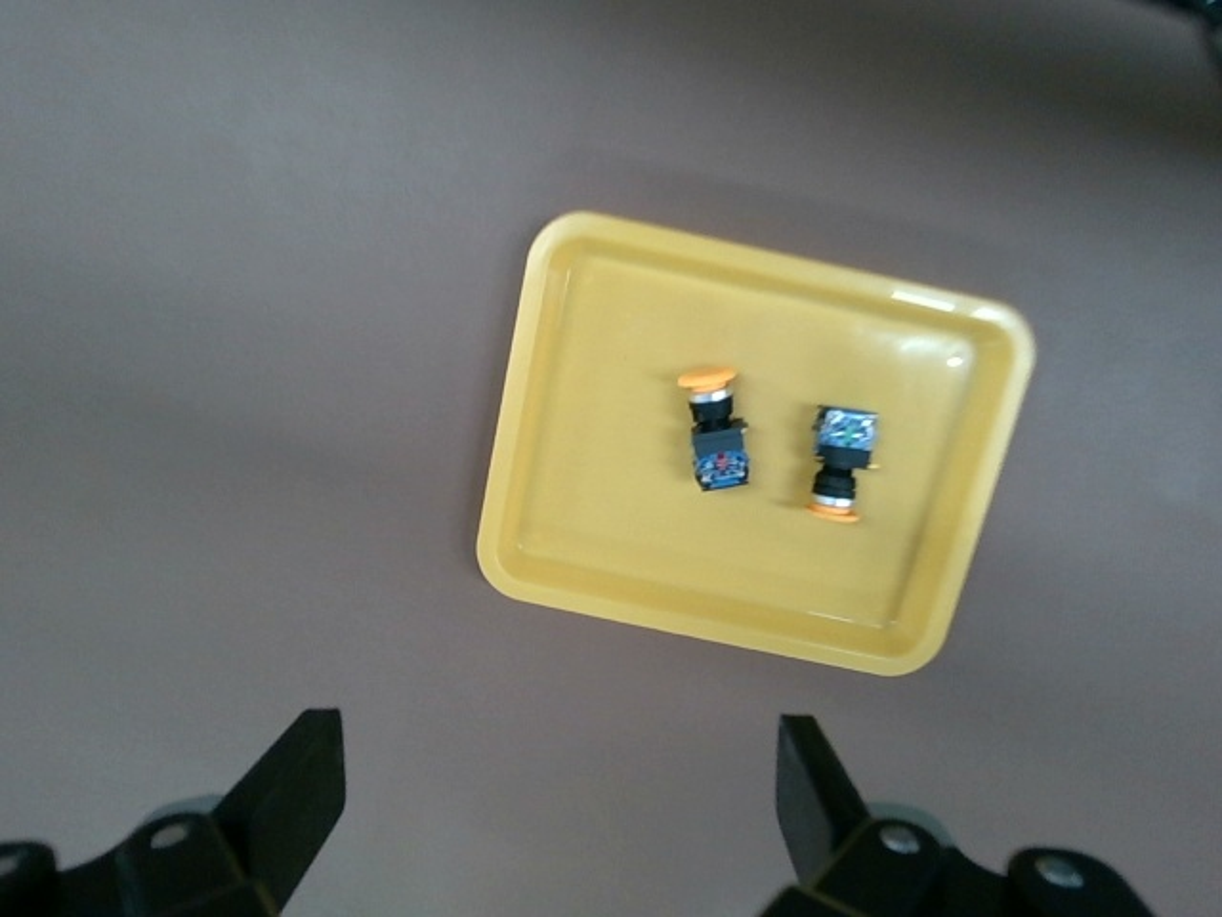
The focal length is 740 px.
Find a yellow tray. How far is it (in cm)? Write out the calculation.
Pixel: (600, 526)
Endpoints: (504, 395), (988, 499)
Size in pixels = √((988 − 504)² + (499 − 395)²) = 495 px
True size ≈ 33.0 cm
Distance = focal length × true size / size in pixels = 740 × 33.0 / 495 = 49.3 cm
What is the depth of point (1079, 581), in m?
0.53
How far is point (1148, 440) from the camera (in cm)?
50.8
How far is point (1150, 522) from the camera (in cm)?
51.9
